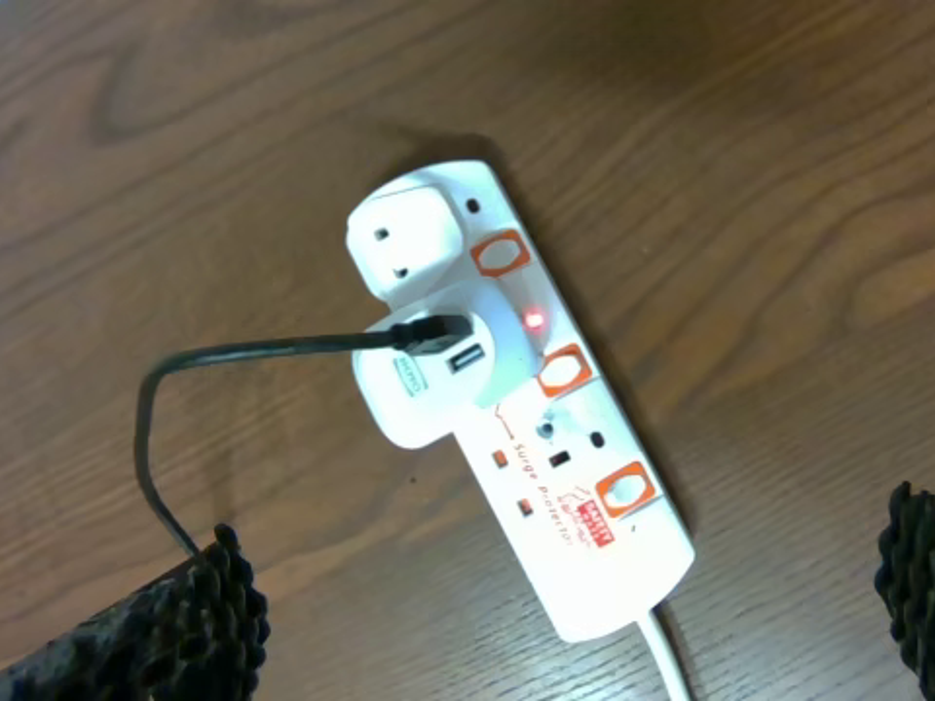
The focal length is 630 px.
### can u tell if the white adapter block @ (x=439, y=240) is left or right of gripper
Left.

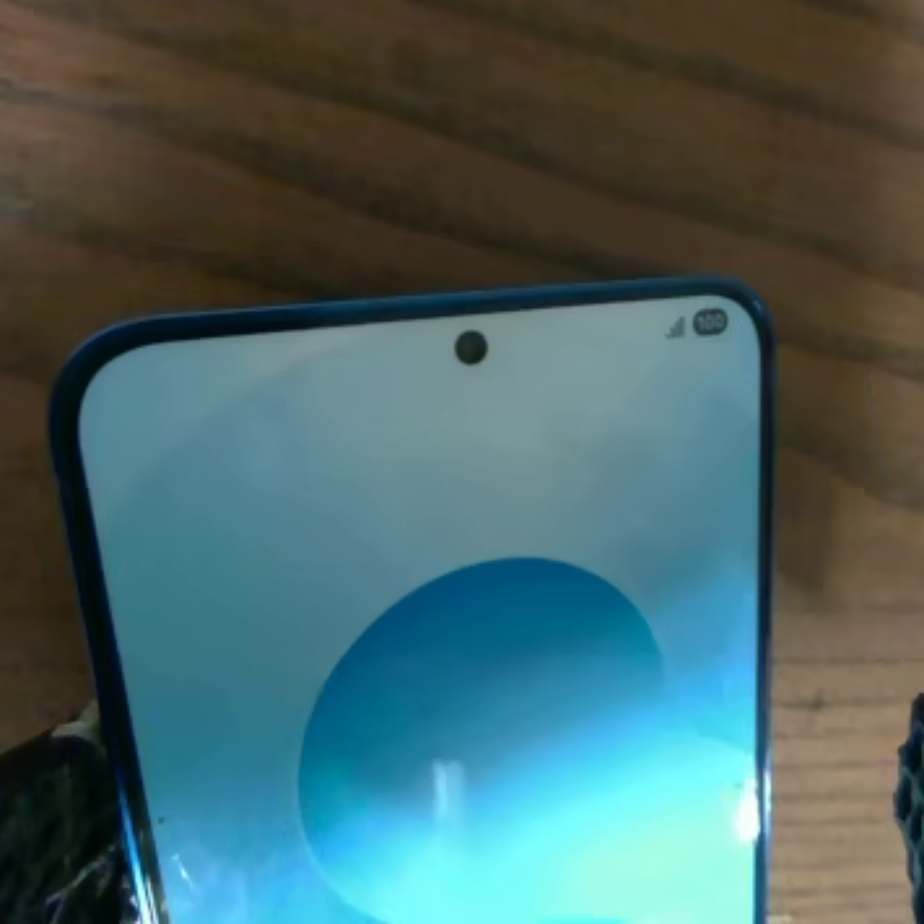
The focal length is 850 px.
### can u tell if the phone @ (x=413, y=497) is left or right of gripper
Left.

